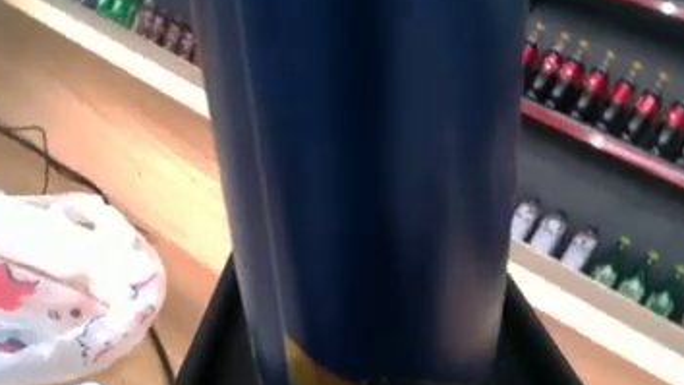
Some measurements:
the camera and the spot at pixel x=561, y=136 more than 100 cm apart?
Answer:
Yes
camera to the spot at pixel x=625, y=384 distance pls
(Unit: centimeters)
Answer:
Approx. 46.7 cm
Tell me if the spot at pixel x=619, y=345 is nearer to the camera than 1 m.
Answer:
Yes
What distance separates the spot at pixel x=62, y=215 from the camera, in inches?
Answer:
Approx. 18.1 in
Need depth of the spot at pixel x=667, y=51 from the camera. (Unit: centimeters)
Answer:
Approx. 186.5 cm
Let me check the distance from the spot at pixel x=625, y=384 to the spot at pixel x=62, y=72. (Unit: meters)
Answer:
Approx. 0.664 m
